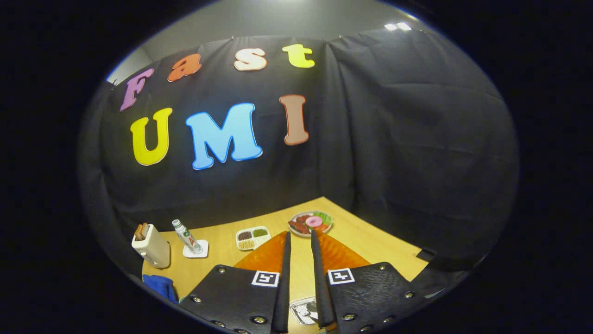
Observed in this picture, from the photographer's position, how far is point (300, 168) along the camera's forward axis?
93.2 centimetres

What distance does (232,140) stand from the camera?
71.4 cm

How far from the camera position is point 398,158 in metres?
0.643

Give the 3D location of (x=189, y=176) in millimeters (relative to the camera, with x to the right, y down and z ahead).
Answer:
(-582, 20, 646)

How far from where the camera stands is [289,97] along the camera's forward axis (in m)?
0.785

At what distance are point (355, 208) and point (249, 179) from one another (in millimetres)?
779

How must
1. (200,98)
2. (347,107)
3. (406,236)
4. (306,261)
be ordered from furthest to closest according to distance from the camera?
1. (347,107)
2. (406,236)
3. (200,98)
4. (306,261)

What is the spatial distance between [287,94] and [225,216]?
2.927 feet

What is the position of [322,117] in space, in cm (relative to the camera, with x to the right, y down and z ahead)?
(13.7, -40.2, 89.5)

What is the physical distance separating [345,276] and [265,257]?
0.060 m

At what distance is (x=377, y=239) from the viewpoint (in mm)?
519

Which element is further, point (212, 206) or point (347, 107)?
point (347, 107)

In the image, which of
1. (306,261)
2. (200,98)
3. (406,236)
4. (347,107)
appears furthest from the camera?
(347,107)

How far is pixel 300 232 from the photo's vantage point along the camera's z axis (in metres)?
0.645

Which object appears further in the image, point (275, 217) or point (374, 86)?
point (275, 217)

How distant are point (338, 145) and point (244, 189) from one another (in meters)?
0.649

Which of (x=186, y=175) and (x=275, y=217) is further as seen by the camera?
(x=275, y=217)

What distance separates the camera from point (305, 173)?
3.134 ft

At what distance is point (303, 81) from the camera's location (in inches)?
31.28

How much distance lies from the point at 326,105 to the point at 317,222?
79.0 cm

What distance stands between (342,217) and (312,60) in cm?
119.4

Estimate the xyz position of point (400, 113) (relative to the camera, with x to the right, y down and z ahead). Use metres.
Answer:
(0.474, -0.320, 0.550)

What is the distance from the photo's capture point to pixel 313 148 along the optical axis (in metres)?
0.937
